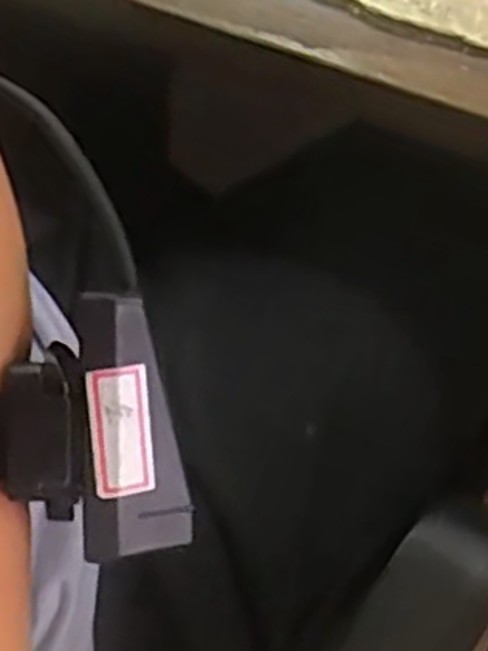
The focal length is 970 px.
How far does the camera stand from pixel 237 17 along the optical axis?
0.370 metres

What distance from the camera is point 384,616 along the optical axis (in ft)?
1.070

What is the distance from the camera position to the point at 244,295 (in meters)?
0.394

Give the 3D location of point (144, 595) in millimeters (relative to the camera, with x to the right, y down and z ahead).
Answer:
(-39, 106, 370)

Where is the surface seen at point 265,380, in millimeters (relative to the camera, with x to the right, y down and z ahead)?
(9, 22, 382)

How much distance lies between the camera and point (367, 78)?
0.364 m

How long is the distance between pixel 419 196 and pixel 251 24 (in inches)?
6.11

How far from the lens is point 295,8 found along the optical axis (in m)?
0.370

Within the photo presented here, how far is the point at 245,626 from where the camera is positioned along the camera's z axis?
1.230 ft

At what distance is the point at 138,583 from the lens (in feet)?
1.211

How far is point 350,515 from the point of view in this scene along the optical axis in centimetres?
39.8

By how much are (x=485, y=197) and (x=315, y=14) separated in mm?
142

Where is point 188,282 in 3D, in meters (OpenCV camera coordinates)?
(-0.023, -0.017, 0.397)

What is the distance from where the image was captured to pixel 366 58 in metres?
0.364
